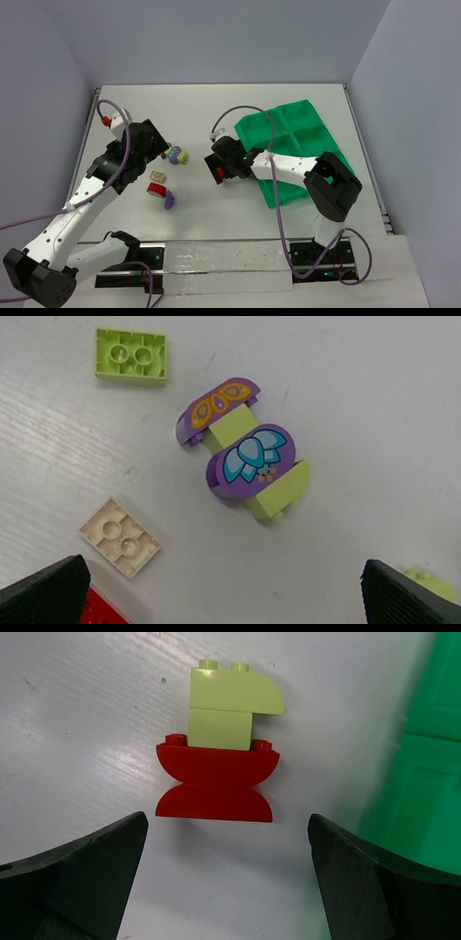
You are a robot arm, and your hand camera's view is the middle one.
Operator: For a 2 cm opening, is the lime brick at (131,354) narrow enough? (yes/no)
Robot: No.
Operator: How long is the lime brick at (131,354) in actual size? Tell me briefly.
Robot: I make the lime brick at (131,354) about 4.7 cm.
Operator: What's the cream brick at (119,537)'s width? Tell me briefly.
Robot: It's about 3.1 cm across.
